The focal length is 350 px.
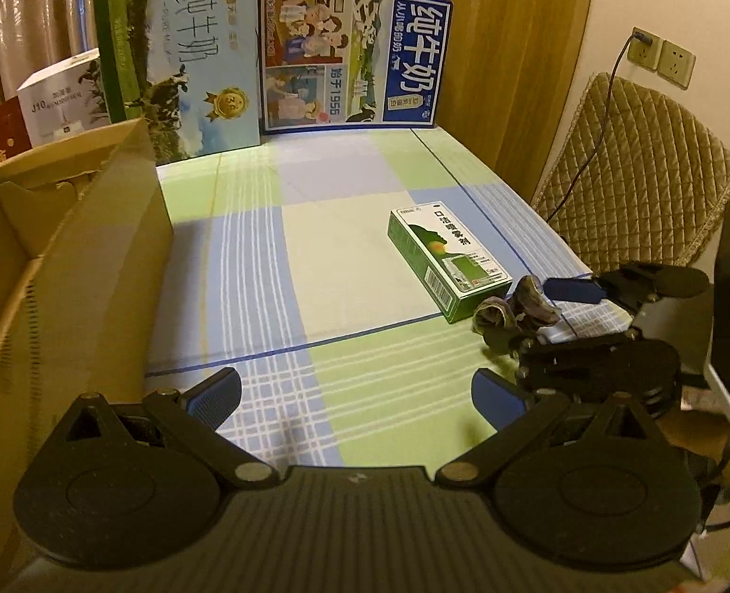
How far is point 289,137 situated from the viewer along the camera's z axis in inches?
18.82

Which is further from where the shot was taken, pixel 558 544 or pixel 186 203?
pixel 186 203

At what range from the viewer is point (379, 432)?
21.1 centimetres

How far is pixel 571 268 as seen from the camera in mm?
332

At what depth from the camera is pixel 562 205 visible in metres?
0.752

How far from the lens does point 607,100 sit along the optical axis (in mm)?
548

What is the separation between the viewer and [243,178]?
1.291 ft

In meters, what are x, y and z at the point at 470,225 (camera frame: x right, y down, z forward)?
(0.114, -0.076, 0.364)

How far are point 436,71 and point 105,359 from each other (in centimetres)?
55.7

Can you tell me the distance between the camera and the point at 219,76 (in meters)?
0.353

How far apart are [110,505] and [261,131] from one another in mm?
514

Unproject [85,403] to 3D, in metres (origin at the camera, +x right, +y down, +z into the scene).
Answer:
(-0.077, 0.031, 0.071)

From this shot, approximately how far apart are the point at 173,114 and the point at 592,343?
495mm

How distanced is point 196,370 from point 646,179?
81.7cm

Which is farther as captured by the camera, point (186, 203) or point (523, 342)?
point (186, 203)

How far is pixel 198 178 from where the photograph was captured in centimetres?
38.8

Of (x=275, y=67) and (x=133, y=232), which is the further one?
(x=275, y=67)

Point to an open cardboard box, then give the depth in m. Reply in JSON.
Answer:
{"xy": [83, 249], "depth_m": 0.140}
